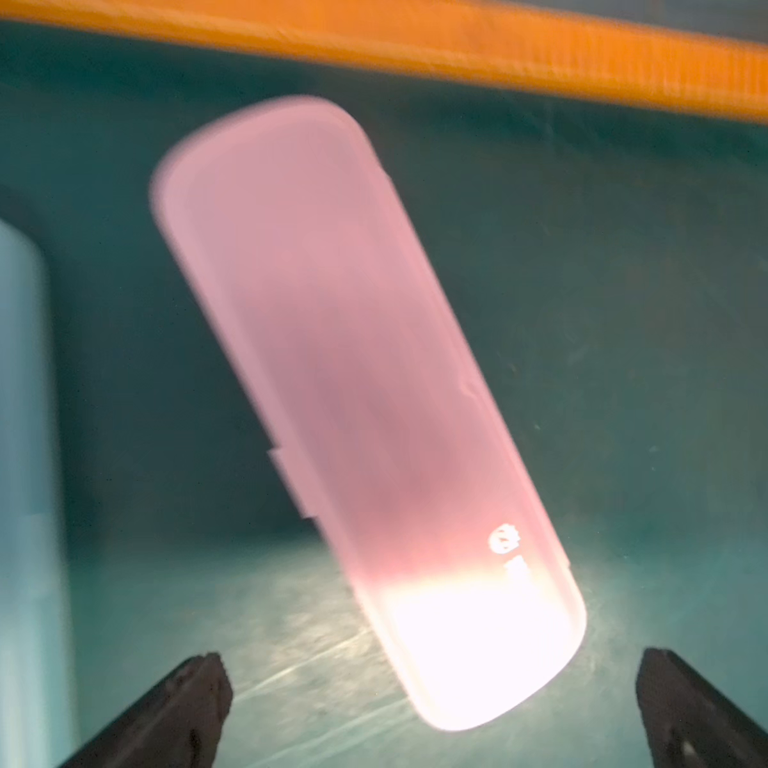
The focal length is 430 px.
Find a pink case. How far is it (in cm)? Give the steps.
Location: (284, 225)
Edges: (274, 459), (475, 361)
Apparent size = sqrt((475 - 274)^2 + (459 - 361)^2) = 224 px
Real size: about 8.1 cm
Depth = focal length * real size / apparent size = 430 * 8.1 / 224 = 15.5 cm
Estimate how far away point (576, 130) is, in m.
0.176
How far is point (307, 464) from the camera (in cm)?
15.2
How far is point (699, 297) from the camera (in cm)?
18.8
